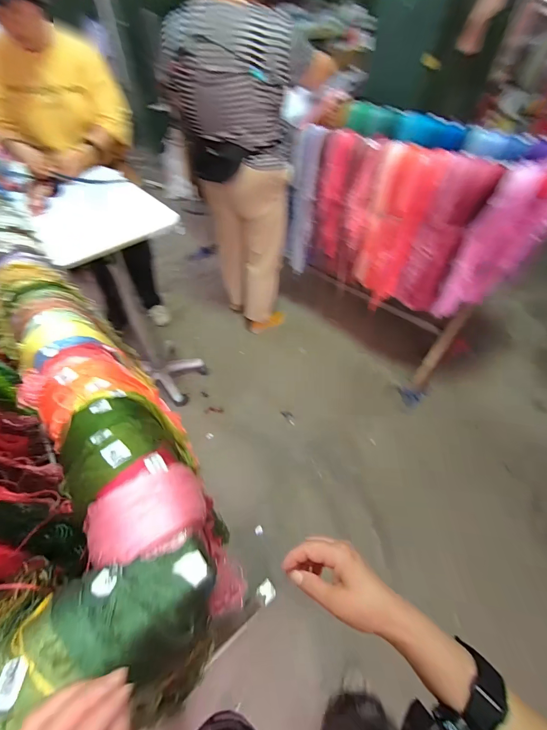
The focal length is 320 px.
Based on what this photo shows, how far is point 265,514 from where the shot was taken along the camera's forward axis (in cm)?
128.6

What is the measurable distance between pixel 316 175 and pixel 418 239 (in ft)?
1.65

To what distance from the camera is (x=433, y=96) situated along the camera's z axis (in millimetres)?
1546

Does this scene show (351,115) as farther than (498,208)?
Yes

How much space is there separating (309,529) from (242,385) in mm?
747

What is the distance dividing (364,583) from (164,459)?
236mm

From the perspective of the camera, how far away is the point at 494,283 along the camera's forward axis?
105.3 cm

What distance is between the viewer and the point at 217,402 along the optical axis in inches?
62.94

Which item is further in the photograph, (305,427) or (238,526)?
(305,427)

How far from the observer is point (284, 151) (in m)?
1.18

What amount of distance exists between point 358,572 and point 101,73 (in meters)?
1.56

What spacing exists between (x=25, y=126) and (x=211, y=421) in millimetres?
1311

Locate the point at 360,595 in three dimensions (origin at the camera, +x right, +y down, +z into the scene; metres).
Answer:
(0.081, 0.213, 0.299)

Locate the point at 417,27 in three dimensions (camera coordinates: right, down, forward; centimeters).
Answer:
(65.9, -154.7, 140.5)

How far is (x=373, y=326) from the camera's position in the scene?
1.59 metres

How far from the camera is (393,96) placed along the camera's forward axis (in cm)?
165.5

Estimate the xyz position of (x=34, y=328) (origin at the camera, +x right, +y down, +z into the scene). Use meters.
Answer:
(-0.375, -0.057, 0.506)

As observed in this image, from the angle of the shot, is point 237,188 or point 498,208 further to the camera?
point 237,188

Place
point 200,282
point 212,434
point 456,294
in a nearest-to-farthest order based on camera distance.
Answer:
1. point 456,294
2. point 212,434
3. point 200,282

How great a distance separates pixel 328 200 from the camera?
129.4cm

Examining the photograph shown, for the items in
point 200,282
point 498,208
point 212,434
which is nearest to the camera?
point 498,208

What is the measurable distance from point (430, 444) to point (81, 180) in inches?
67.74

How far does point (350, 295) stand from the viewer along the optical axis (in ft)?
5.18
